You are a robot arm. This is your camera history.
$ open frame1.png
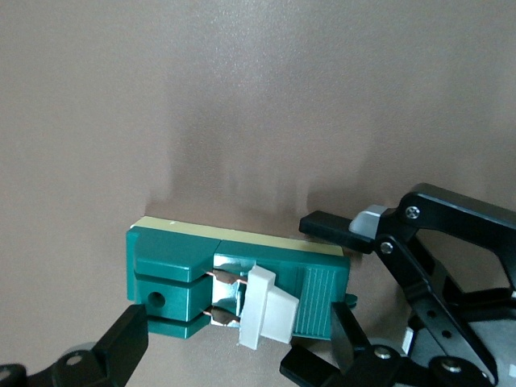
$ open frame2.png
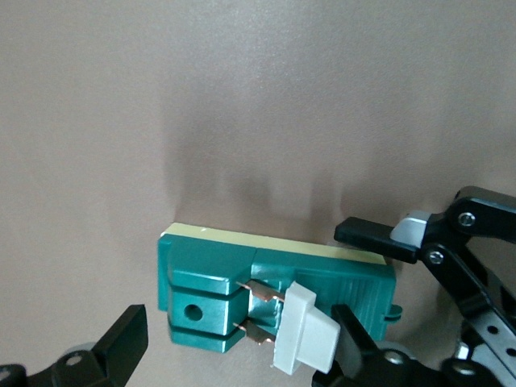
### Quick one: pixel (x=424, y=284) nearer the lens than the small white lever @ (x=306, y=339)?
no

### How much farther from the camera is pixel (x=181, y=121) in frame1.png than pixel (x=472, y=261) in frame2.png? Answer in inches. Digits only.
1.2

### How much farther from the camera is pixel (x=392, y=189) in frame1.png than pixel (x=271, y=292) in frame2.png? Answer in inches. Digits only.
1.0

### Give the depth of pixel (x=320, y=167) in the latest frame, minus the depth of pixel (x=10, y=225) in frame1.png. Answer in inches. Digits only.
-1.6

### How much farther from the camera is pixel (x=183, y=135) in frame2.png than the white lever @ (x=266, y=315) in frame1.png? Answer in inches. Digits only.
1.0

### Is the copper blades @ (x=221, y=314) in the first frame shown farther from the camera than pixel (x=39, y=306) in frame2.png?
no

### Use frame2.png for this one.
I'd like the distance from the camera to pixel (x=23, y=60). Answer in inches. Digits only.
6.7

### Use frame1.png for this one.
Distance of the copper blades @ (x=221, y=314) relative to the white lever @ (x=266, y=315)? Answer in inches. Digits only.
1.0

